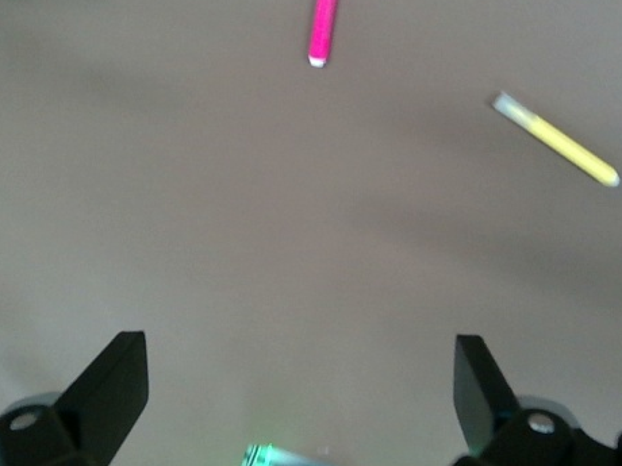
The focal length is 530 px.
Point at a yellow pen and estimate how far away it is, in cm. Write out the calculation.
Pixel: (507, 107)
Endpoints: (497, 99), (618, 183)
Apparent size = √((618 - 497)² + (183 - 99)²) = 147 px
Physical size ≈ 13.8 cm
Depth = focal length · physical size / apparent size = 530 · 13.8 / 147 = 49.8 cm
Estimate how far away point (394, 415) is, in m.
0.598
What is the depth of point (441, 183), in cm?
49.3
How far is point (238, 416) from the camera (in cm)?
61.9
